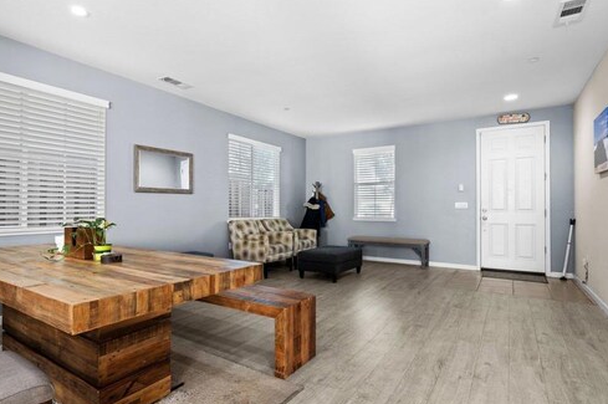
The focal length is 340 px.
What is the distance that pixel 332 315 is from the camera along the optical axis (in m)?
3.37

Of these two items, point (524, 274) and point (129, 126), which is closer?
point (129, 126)

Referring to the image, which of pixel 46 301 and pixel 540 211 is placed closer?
pixel 46 301

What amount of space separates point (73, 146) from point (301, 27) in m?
2.71

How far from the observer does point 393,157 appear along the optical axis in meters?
6.65

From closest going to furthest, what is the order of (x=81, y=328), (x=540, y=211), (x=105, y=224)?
(x=81, y=328), (x=105, y=224), (x=540, y=211)

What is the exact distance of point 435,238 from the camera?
6187 mm

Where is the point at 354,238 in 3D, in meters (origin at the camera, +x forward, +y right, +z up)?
(6.55, 0.98, -0.70)

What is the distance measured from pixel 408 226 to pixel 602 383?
4441 millimetres

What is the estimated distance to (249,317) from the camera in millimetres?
3215

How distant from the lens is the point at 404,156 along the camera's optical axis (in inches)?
256

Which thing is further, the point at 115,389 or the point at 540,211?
the point at 540,211

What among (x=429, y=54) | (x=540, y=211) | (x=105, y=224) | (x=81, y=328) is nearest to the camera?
(x=81, y=328)

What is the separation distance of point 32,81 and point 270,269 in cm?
408

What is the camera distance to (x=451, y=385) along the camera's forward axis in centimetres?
205

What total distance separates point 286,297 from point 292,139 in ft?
17.5

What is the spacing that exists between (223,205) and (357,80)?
2.83 metres

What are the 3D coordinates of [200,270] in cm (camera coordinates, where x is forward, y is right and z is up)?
(163, -51, -34)

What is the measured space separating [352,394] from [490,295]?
3001 mm

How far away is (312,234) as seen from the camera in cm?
623

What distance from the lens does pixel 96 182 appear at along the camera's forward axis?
12.4 feet

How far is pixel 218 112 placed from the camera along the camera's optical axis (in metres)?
5.38

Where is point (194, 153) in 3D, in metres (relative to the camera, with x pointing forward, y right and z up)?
(4.96, -1.64, 0.72)
